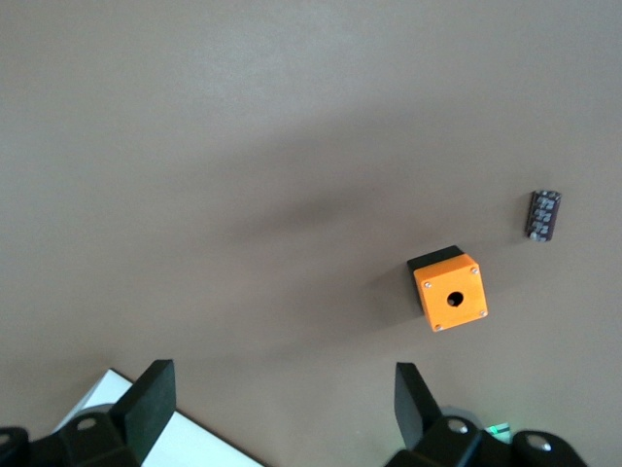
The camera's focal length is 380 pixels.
How much is the distance from the small black block located at <542, 215> to the cube located at <449, 291> in centimeters?
Answer: About 15.7 cm.
In this photo, does the cube located at <449, 291> lie less than 100 cm from the point the shot was taken from? True or false?
Answer: True.
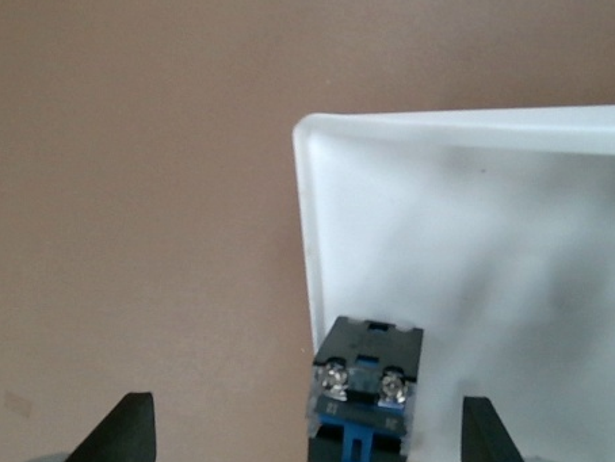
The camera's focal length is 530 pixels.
How much is the distance from the button located at <365, 412> to the spot at <447, 21> in centimeters?
Answer: About 26.2 cm.
In this photo, does the button located at <365, 412> lie less than 10 cm from the point the shot was taken from? True or false?
Answer: False.
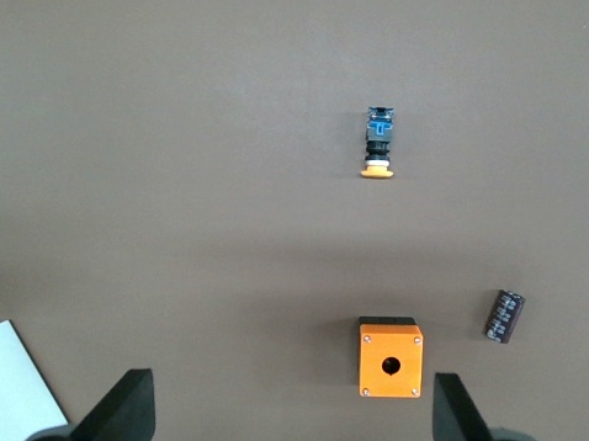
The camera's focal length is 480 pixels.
How much is the distance from the spot at <569, 59> to the button located at <380, 149> in centimeters?
Answer: About 26.1 cm.
In this photo, does the spot at <569, 59> lie less than 20 cm from the point the shot was taken from? True or false?
Answer: False.
